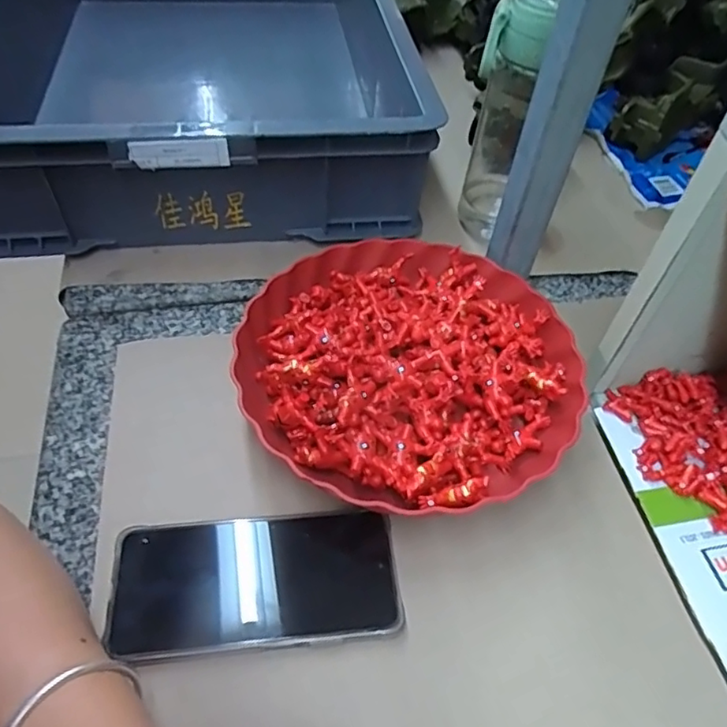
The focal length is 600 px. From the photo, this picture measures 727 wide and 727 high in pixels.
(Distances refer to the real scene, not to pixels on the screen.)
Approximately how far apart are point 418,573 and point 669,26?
2.231ft

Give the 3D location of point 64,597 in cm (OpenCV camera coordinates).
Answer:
(-15.2, 11.9, 30.3)

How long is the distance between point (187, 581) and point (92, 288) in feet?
0.90

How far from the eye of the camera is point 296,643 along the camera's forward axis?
0.33 m

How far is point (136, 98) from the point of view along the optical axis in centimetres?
90.2

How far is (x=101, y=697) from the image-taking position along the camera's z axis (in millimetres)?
265

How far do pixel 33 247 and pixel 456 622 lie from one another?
0.45 meters

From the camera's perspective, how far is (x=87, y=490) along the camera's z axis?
15.45 inches

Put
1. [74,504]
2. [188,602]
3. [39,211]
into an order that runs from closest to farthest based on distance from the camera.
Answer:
[188,602], [74,504], [39,211]

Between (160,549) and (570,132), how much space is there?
0.38 meters

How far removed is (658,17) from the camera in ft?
2.19

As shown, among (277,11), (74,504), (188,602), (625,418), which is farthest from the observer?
(277,11)

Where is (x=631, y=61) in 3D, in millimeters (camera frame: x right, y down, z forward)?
(298, -335, 660)

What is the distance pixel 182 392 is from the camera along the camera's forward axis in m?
0.47

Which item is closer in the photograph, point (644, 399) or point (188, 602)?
point (188, 602)

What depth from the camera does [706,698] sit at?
32.4 cm

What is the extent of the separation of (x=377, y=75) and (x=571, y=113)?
18.66 inches

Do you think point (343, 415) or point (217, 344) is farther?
point (217, 344)

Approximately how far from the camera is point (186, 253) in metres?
0.55

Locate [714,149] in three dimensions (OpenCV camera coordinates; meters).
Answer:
(0.186, -0.113, 0.315)

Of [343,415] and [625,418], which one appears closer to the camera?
[343,415]

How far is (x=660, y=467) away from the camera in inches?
16.05

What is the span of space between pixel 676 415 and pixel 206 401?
353mm
